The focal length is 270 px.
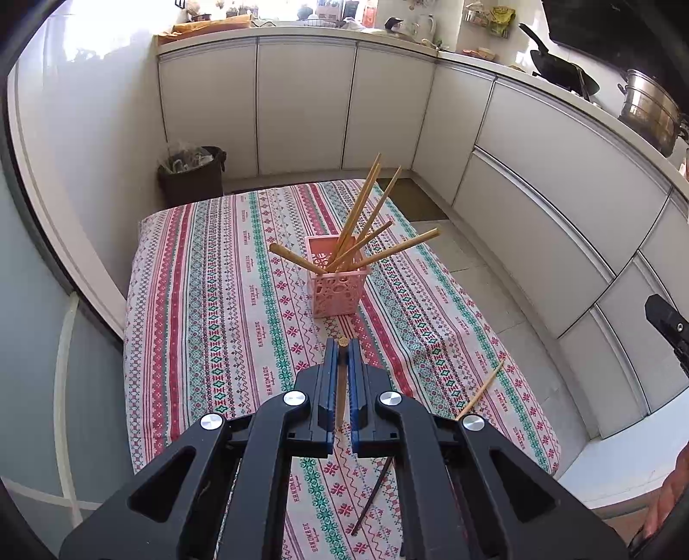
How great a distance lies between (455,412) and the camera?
1.011ft

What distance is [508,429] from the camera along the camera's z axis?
0.937ft

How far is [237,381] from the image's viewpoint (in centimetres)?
31.2

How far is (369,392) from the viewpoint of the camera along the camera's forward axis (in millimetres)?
82

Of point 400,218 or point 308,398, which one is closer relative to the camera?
point 308,398

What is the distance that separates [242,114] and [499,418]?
1.217 meters

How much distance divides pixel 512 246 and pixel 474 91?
633mm

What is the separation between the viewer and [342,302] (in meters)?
0.377

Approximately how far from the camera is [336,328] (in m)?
0.386

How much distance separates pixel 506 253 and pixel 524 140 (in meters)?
0.428

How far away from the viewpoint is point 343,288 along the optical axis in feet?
1.159

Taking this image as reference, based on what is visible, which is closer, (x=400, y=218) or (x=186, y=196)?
(x=400, y=218)

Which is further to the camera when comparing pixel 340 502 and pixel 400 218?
pixel 400 218

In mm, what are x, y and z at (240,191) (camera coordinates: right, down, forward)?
(-487, -422, 1134)

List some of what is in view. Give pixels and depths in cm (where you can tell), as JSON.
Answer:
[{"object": "tablecloth", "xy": [207, 302], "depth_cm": 38.3}, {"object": "wooden chopstick", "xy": [341, 379]}]

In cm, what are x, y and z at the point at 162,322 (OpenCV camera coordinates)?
(-28.6, 6.4, 34.4)

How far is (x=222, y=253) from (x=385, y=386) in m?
0.441

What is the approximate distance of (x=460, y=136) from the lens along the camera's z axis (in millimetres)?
921
